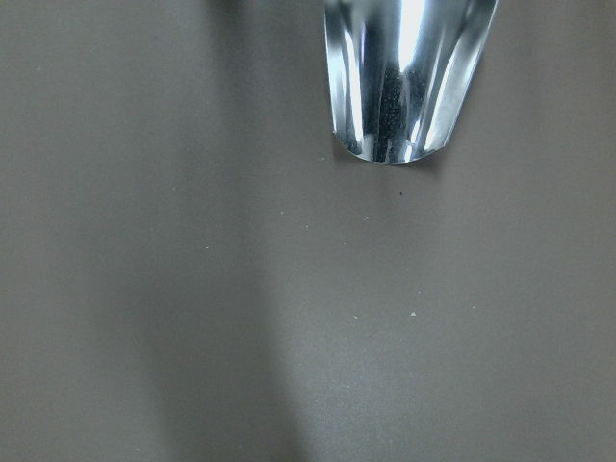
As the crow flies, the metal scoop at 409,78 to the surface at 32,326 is 29.4 cm.
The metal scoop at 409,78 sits 26.5 cm from the camera.
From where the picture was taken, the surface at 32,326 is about 29.9 cm away.
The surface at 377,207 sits 29.2 cm from the camera.
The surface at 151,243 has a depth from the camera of 29.5 cm.
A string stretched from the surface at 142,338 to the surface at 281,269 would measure 10.4 cm.
